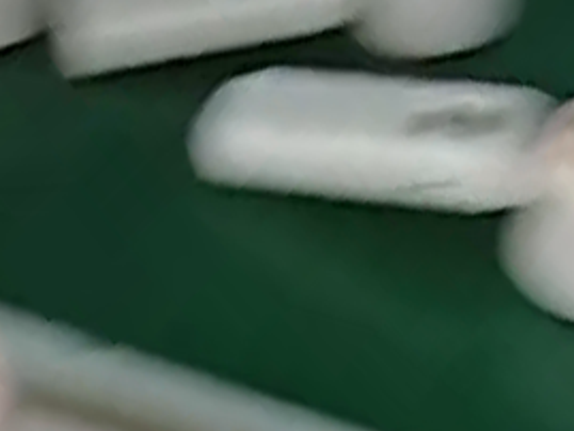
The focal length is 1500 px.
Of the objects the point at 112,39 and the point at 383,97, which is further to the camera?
the point at 112,39

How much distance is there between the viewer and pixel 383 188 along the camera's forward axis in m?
0.471

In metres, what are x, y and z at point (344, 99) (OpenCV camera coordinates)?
(0.019, -0.038, 0.487)

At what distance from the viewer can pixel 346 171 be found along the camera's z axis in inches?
18.91

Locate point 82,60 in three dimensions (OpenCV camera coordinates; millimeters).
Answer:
(-73, -55, 539)

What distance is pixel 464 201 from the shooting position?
472 millimetres

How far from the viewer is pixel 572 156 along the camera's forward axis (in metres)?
0.461

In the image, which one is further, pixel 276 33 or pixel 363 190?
pixel 276 33

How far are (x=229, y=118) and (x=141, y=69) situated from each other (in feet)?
0.194

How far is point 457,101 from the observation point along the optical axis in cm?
48.2

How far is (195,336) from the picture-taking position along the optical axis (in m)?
0.610

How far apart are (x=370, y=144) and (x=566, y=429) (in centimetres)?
12.9

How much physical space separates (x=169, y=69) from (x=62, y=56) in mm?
39

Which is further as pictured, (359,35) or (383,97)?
(359,35)

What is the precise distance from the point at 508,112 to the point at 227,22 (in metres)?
0.120

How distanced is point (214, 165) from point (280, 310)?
0.107 metres

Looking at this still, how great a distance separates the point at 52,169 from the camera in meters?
0.612

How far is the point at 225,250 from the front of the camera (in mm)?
585

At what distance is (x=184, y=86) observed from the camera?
0.557 m

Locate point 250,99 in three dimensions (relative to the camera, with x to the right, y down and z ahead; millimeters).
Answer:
(-12, -39, 503)
